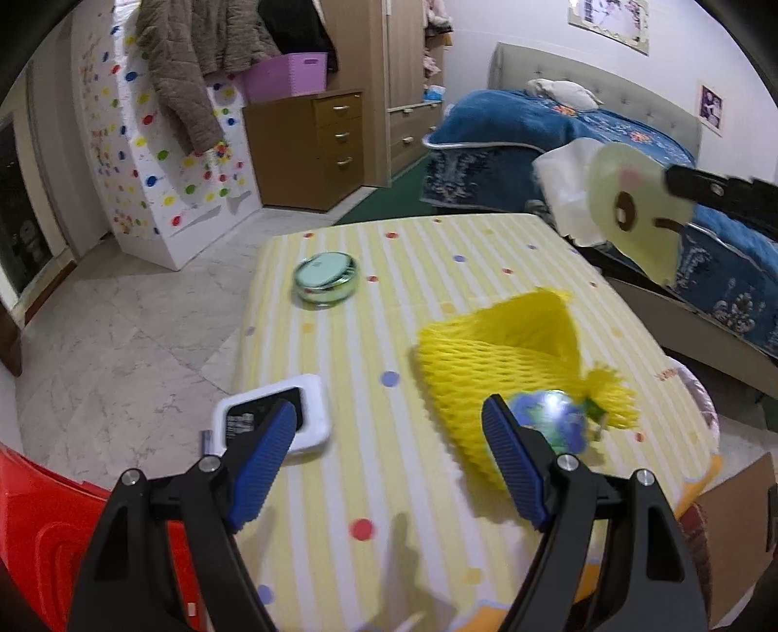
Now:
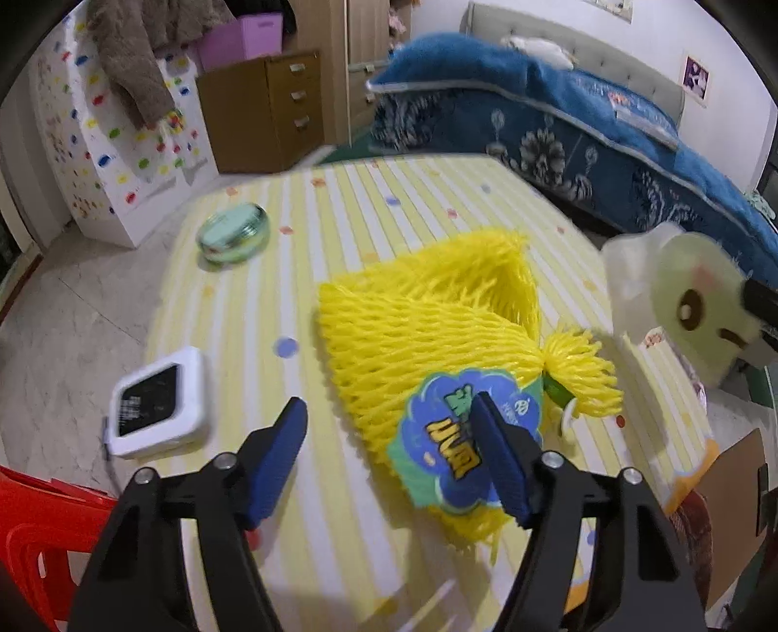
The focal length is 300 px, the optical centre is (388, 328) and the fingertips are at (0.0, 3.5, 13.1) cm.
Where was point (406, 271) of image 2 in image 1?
[483, 322]
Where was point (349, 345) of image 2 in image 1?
[449, 377]
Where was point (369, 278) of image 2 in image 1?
[456, 326]
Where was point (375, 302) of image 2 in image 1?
[464, 346]
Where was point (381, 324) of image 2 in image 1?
[471, 362]
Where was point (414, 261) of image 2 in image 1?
[488, 314]
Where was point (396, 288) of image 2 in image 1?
[477, 335]
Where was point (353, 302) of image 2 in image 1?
[447, 345]
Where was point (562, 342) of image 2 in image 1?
[597, 374]
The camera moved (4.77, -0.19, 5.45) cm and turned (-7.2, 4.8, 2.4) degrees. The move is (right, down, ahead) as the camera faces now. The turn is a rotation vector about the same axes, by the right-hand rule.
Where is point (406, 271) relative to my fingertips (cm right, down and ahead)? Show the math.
In image 1: (483, 322)
Lens distortion: too large to triangulate
Depth ≈ 18.1 cm
Right of the camera = (x - centre x) · depth / focal length = (406 - 388) · 18.1 / 300 = 1.1 cm
Down from the camera = (y - centre y) · depth / focal length = (271 - 328) · 18.1 / 300 = -3.4 cm
From the fingertips = (right, down, depth) - fingertips = (1.1, -3.4, 18.1) - (0.0, 3.5, 13.1) = (1.1, -6.9, 5.0) cm
Is that point where the fingertips would close? no
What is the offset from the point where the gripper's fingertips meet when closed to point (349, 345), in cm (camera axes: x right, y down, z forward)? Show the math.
In image 1: (449, 377)
Lens distortion: small
With the camera's turn undone = (449, 377) rotated by (7.2, -4.8, -2.4) degrees = (424, 336)
Parallax in x = 424 - 349 = 75 px
Pixels from centre = 424 - 388 = 36 px
Depth = (focal length · move right - pixels from centre · move ahead) / parallax = (300 · 4.77 - 36 · 5.45) / 75 = (1431 - 196.2) / 75 = 1234.8 / 75 = 16.5 cm
Right of the camera = (x - centre x) · depth / focal length = (349 - 388) · 16.5 / 300 = -2.1 cm
Down from the camera = (y - centre y) · depth / focal length = (345 - 328) · 16.5 / 300 = 0.9 cm
From the fingertips = (right, down, depth) - fingertips = (-2.1, 0.9, 16.5) - (0.0, 3.5, 13.1) = (-2.1, -2.6, 3.4) cm
Is that point where the fingertips would close? no
